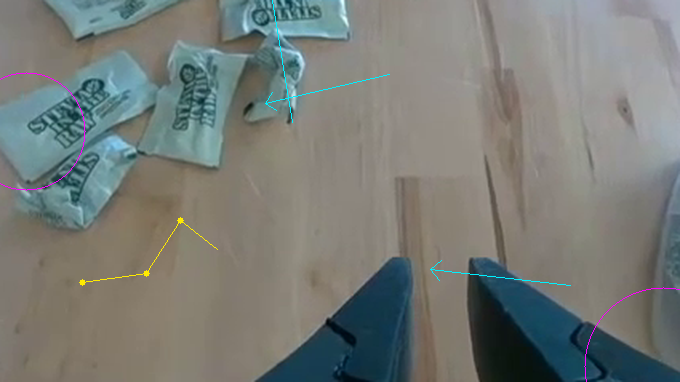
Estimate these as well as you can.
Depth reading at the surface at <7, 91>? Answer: About 22.5 centimeters
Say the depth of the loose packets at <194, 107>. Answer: About 22.6 centimeters
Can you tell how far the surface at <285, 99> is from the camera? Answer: About 22.3 centimeters
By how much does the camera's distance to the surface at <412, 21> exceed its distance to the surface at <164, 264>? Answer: About 6.3 centimeters
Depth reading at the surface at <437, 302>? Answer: About 20.7 centimeters
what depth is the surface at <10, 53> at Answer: About 23.3 centimeters
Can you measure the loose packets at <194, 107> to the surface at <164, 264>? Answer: About 6.7 centimeters
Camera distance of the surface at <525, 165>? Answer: About 23.9 centimeters
